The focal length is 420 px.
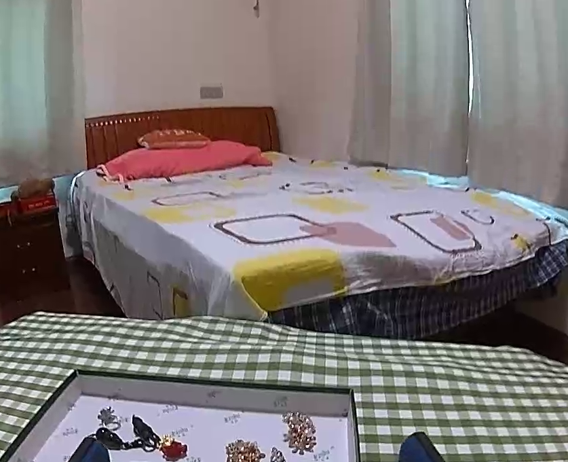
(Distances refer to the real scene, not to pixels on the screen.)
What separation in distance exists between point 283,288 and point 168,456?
0.40m

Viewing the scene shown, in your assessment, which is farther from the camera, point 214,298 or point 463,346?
point 214,298

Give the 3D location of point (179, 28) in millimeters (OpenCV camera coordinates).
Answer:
(-672, -1447, 2601)

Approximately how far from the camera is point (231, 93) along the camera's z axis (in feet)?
9.56

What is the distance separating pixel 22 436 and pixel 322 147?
256.4 cm

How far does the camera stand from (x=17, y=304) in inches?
75.14

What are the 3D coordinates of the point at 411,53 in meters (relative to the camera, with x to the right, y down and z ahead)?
(0.629, -0.911, 1.876)

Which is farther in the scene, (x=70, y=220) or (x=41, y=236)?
(x=70, y=220)

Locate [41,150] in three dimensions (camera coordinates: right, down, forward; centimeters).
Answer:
(-141.0, -55.9, 216.2)

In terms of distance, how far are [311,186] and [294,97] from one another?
1.53 m

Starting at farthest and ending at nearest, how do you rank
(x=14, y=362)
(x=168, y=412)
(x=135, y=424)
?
(x=14, y=362) → (x=168, y=412) → (x=135, y=424)

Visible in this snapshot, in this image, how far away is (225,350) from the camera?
537mm

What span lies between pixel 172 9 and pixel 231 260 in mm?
2528

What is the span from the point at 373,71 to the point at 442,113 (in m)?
0.51

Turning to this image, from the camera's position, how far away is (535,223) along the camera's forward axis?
4.441 ft

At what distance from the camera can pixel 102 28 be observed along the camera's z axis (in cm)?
229.9

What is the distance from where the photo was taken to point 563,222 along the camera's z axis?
1.42 m

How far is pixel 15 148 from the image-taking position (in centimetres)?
206.5

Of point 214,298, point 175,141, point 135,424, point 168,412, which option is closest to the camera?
point 135,424

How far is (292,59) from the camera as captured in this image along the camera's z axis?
9.265ft

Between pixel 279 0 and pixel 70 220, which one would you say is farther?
pixel 279 0

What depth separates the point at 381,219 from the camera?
1.09 m

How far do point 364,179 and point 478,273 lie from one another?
90.1 centimetres
